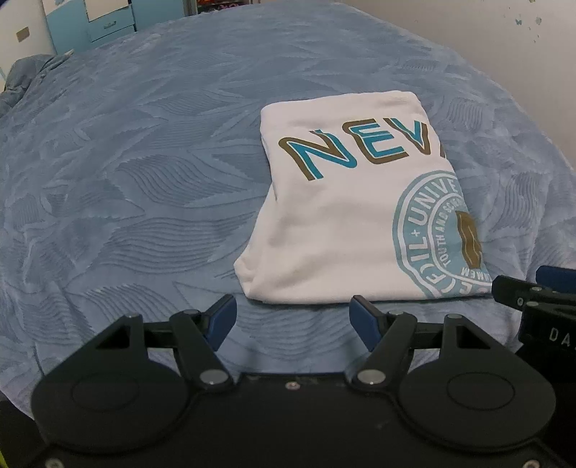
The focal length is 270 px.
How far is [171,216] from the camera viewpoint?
28.0cm

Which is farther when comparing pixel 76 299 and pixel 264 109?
pixel 264 109

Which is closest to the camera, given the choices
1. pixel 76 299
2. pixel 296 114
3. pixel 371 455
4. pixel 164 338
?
pixel 371 455

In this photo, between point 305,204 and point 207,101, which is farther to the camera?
point 207,101

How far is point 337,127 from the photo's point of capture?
1.047ft

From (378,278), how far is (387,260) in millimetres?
20

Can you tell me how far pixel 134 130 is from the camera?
0.366 metres

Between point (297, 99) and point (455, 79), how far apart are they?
14.65 inches

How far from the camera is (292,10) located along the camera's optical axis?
73.9 cm

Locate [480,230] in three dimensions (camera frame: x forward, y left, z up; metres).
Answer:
(0.252, -0.216, 0.009)

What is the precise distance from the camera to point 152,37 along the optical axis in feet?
2.249

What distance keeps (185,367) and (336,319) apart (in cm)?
17.5

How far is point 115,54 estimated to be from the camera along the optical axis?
2.105 feet

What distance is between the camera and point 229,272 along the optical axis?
24.9 cm

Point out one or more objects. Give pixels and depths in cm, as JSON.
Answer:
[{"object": "blue leaf-embossed bedspread", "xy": [144, 180], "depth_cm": 30.8}, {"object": "compact white cotton rectangle", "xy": [346, 216], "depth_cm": 25.2}]

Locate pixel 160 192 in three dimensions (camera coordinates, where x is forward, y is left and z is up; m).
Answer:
(0.297, 0.163, 0.057)

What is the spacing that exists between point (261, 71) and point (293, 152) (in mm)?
298

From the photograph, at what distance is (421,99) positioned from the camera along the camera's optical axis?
383 millimetres
